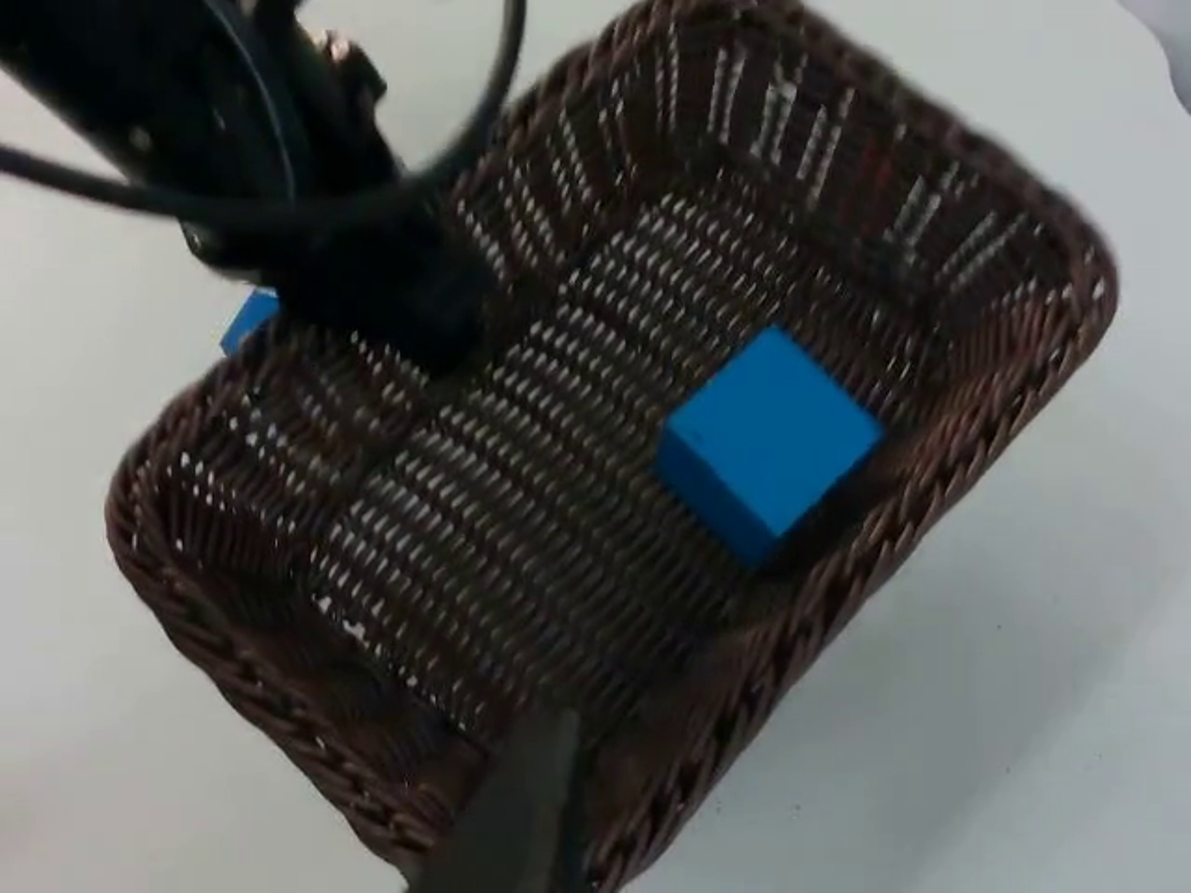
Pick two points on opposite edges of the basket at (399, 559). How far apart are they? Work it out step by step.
Real size ≈ 30.8 cm
Edges: (298, 764), (892, 74)
Size in pixels = √((892 - 298)² + (764 - 74)²) = 910 px
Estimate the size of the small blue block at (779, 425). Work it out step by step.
Real size ≈ 7.2 cm
Edges: (694, 511), (829, 377)
Size in pixels = √((829 - 694)² + (511 - 377)²) = 190 px
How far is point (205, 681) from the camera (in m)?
0.417
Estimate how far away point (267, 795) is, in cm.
40.0
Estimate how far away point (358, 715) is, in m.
0.363
